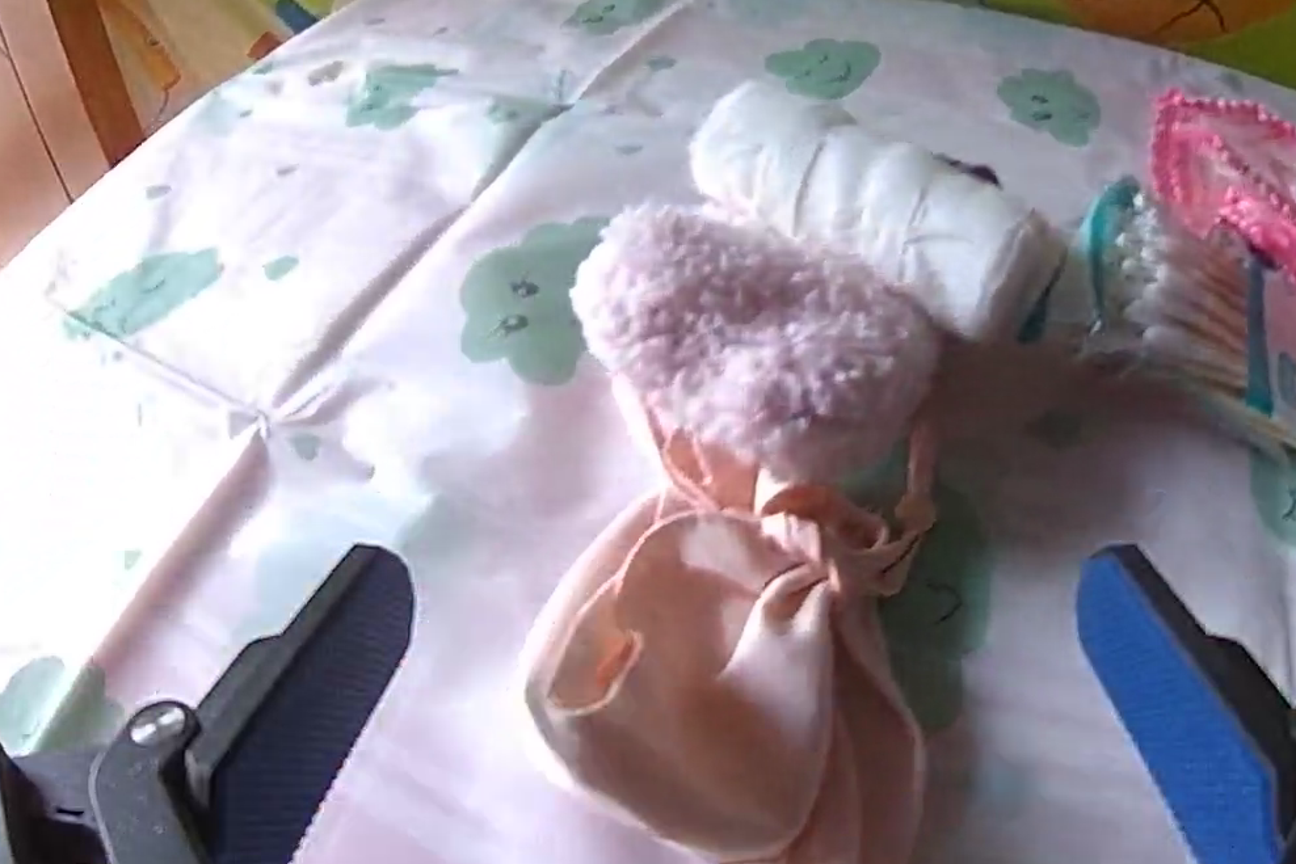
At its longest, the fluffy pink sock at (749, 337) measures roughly 0.072 m.
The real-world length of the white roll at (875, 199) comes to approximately 0.087 m.
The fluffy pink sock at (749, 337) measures 0.047 m across.
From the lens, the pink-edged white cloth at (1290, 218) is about 0.164 m away.
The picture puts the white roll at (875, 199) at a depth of 0.163 m.
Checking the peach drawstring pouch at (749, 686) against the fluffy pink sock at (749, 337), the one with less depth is the peach drawstring pouch.
